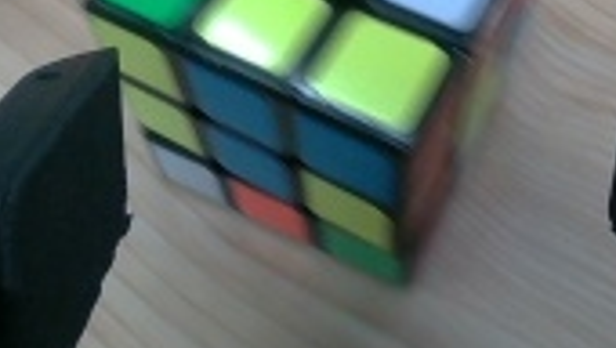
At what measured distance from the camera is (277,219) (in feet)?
0.491

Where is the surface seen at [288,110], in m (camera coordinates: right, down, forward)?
(-0.003, -0.009, 0.109)

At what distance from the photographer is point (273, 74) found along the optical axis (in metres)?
0.107

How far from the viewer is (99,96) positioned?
0.086 metres

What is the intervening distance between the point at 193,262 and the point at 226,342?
17mm

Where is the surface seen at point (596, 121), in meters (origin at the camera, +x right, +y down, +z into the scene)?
(0.060, -0.011, 0.164)

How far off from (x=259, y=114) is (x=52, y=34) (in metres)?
0.091

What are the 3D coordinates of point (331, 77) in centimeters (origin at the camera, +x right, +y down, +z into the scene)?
(0.3, -1.3, 10.6)

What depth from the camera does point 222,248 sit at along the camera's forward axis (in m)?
0.158

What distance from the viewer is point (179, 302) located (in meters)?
0.153

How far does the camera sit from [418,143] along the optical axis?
10.3 cm

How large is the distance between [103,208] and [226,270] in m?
0.067

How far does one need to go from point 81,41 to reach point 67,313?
11.3 cm

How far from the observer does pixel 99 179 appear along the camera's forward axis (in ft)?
0.291

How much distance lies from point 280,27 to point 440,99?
0.025m

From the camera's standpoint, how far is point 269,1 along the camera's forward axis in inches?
4.42

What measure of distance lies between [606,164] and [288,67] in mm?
83

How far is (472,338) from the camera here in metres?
0.147
